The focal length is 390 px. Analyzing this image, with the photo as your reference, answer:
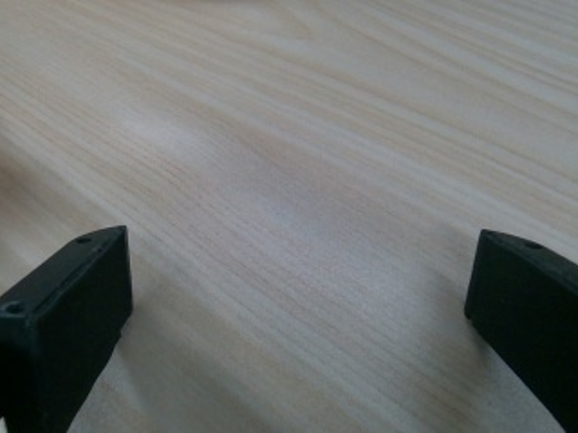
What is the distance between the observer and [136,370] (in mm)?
91

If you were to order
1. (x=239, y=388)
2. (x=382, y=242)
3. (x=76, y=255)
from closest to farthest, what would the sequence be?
1. (x=76, y=255)
2. (x=239, y=388)
3. (x=382, y=242)

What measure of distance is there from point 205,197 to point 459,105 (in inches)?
3.66

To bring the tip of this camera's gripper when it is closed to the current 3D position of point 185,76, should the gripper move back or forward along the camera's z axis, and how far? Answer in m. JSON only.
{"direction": "forward", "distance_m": 0.025}

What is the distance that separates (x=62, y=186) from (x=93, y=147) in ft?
0.054

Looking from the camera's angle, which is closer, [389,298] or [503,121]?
[389,298]

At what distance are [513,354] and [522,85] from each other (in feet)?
0.355

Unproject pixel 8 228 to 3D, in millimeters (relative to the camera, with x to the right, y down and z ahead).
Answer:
(-80, 3, 106)

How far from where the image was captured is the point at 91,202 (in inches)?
4.39

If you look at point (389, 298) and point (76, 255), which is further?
point (389, 298)

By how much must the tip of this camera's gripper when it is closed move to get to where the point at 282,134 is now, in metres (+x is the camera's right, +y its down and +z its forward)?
(-0.002, -0.033, 0.015)

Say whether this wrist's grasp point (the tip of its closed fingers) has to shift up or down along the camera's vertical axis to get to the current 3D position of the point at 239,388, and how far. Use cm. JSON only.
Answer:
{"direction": "down", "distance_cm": 3.4}

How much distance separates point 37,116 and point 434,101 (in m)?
0.136

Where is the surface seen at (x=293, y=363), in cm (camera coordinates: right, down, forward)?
(0.1, 3.6, 9.5)

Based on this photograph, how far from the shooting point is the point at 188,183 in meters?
0.117

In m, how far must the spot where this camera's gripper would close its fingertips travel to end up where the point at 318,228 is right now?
0.009

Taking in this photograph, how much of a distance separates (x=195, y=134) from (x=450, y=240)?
0.084 metres

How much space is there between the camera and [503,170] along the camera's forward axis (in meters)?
0.127

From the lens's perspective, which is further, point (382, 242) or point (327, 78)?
point (327, 78)

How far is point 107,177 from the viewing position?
0.116 meters

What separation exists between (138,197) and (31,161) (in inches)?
1.50

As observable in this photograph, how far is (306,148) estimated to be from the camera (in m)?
0.126

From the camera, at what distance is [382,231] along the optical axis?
11.4 cm

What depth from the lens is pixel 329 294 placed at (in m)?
0.104

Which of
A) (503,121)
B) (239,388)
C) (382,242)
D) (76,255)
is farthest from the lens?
(503,121)

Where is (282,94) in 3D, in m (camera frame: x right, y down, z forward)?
(-0.002, -0.042, 0.137)

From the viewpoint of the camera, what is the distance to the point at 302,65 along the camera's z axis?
0.144 meters
